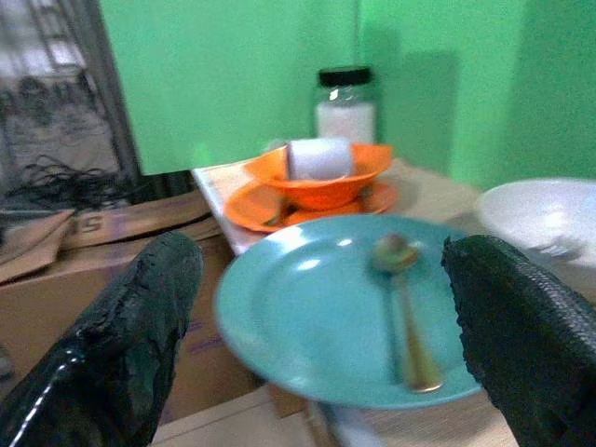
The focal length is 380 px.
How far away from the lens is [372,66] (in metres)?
0.64

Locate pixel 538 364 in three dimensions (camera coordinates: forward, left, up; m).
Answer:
(0.065, -0.042, -0.025)

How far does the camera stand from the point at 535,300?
0.07 m

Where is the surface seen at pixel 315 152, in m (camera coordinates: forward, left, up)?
(0.445, -0.023, 0.079)

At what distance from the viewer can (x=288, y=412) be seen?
929 millimetres

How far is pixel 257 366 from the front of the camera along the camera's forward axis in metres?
0.22

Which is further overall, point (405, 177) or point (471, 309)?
point (405, 177)

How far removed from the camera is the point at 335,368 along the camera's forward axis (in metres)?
0.24

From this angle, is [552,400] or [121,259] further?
[121,259]

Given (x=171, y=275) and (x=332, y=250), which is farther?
(x=332, y=250)

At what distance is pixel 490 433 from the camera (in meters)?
0.20

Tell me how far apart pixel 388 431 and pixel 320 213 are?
10.93 inches

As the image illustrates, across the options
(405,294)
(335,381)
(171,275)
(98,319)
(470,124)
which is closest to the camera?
(98,319)

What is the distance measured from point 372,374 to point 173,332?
0.594 ft

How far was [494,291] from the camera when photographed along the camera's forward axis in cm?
7.7

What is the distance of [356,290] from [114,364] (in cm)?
26.2

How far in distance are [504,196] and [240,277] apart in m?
0.24

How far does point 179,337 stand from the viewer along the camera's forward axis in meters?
0.08

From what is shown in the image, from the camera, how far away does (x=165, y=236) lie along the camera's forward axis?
0.300ft

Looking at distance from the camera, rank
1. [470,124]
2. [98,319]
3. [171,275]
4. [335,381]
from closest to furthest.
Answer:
[98,319] → [171,275] → [335,381] → [470,124]

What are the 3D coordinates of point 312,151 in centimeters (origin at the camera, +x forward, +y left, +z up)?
(44.6, -1.9, 8.0)

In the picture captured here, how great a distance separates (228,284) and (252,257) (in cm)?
4.2
